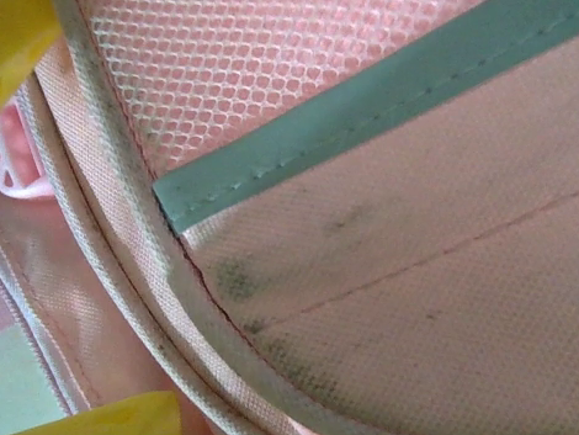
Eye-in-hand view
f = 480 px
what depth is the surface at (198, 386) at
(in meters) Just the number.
0.087
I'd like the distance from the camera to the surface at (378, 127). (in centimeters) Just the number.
7.0
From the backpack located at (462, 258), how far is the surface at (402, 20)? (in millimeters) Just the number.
35
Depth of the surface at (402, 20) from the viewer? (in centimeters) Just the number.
6.9
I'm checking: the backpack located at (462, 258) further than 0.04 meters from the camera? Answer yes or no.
Yes
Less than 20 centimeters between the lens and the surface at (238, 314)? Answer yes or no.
Yes
